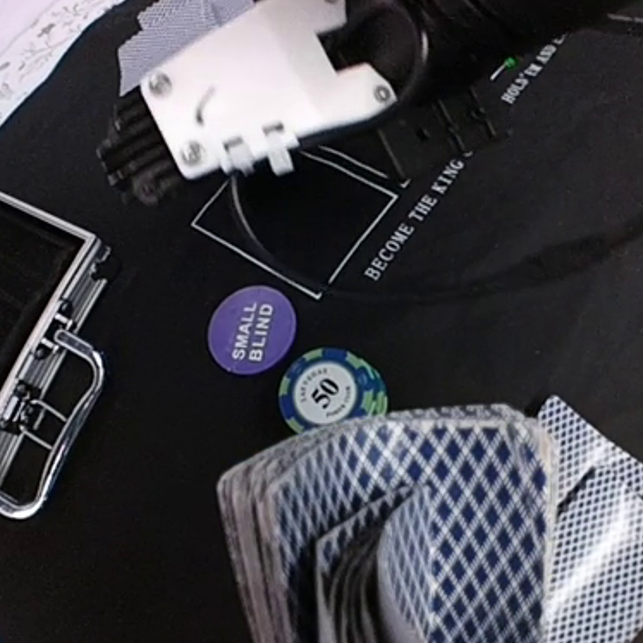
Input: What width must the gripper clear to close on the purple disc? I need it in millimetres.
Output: 46 mm
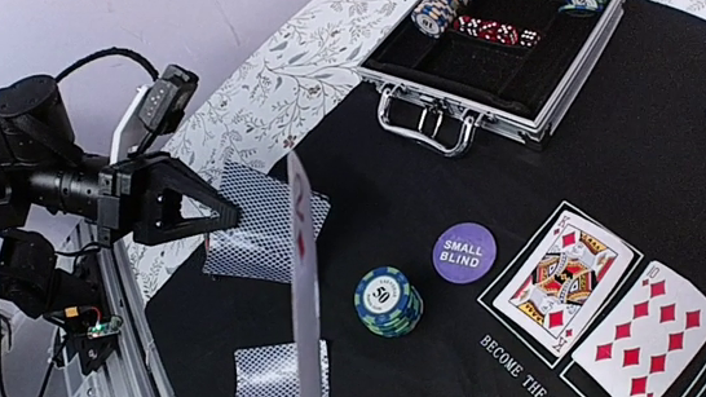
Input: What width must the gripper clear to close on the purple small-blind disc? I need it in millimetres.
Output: 47 mm
